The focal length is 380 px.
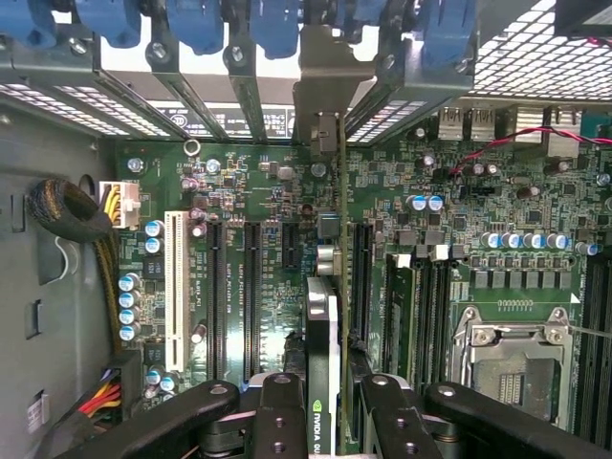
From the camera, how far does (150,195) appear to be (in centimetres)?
20.6

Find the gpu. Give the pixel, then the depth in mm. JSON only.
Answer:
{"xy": [330, 305], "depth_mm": 141}

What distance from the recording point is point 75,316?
17.9cm

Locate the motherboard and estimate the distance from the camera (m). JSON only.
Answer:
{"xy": [288, 201], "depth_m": 0.212}

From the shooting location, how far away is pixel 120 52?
9.7 centimetres

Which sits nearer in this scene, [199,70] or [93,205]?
[199,70]

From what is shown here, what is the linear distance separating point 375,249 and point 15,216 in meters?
0.168

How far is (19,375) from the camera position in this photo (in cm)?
14.2

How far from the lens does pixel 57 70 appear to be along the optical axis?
97 millimetres

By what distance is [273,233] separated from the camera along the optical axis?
21.2 centimetres

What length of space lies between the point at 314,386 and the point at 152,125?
0.428ft

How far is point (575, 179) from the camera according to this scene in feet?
0.728

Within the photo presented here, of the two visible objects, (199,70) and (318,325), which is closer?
(199,70)

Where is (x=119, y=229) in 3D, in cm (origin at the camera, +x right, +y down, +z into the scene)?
(-10.2, -0.2, 20.6)

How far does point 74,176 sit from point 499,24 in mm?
180

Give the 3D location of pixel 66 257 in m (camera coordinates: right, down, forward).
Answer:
(-0.101, 0.010, 0.159)

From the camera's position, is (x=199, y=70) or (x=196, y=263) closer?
(x=199, y=70)

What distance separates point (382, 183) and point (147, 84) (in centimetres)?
13.8

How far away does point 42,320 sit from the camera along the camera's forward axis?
0.509ft
